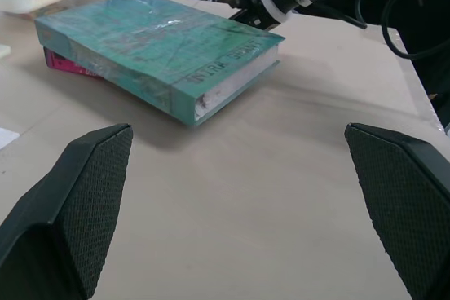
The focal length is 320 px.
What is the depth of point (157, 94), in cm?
28.1
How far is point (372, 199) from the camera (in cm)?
8.7
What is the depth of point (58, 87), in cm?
34.6
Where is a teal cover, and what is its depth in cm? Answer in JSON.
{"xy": [167, 50], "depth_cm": 31.8}
